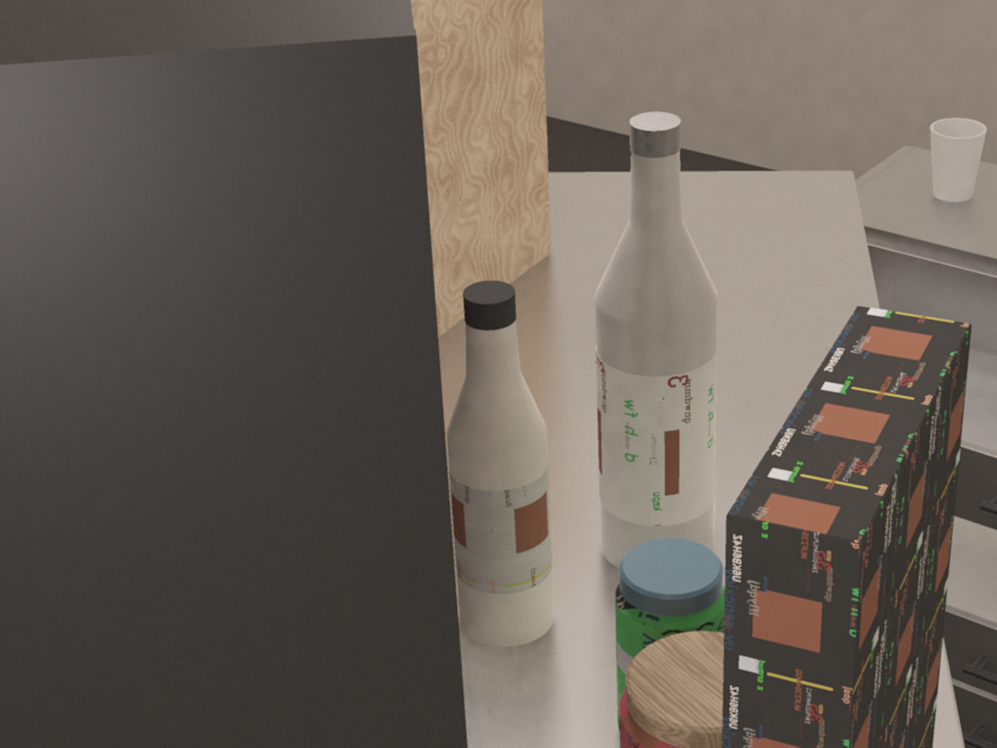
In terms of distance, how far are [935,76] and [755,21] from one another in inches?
16.13

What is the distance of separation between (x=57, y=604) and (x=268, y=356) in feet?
0.478

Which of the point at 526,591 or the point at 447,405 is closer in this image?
the point at 526,591

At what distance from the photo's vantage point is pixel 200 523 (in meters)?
0.725

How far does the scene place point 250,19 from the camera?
66.0 centimetres

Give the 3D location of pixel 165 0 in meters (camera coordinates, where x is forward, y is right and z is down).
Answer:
(0.685, -0.127, -0.142)

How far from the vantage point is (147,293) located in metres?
0.674

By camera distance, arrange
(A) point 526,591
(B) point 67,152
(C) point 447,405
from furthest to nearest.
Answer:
1. (C) point 447,405
2. (A) point 526,591
3. (B) point 67,152

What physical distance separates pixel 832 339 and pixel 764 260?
15.3cm

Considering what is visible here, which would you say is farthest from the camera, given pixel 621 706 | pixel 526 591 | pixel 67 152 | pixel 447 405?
pixel 447 405

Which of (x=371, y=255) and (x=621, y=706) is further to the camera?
(x=621, y=706)

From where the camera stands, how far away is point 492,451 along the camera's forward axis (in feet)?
3.440

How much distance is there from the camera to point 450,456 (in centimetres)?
107.1

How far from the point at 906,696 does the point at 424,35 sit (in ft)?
2.265

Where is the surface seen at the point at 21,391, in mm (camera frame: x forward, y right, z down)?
(690, -183, 7)

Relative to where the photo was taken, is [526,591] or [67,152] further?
[526,591]

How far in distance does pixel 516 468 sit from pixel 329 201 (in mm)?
417

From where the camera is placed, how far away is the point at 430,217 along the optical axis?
4.675 ft

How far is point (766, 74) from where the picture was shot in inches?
147.66

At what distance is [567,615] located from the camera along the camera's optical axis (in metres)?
1.141

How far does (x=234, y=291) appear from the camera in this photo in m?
0.676

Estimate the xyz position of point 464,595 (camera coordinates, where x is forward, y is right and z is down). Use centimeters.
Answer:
(111.4, -2.1, 13.7)

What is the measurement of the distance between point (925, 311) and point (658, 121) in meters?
1.221
